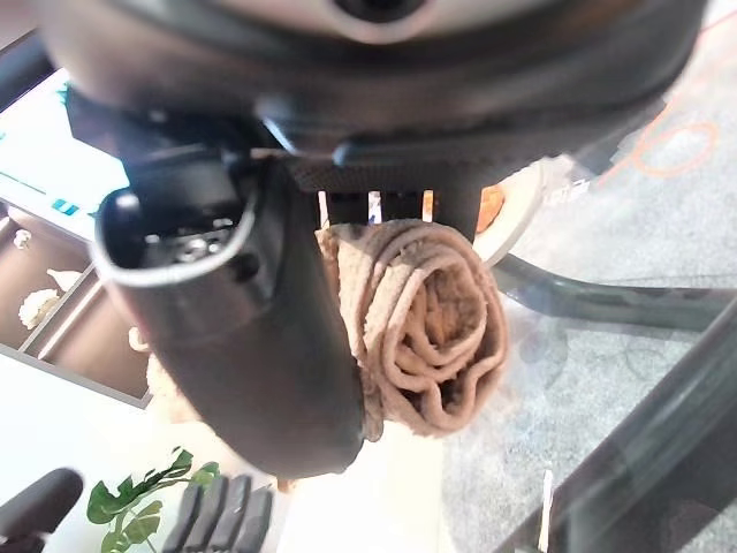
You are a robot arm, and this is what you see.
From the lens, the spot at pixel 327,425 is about 0.089 meters away.
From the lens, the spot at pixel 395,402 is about 0.090 meters away.
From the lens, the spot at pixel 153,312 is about 0.061 meters away.
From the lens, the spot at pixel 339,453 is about 0.095 meters away.
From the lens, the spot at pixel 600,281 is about 0.300 meters away.
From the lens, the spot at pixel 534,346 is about 0.330 meters away.
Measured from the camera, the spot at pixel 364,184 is 0.074 meters away.
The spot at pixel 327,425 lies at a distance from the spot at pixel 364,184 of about 0.060 meters.
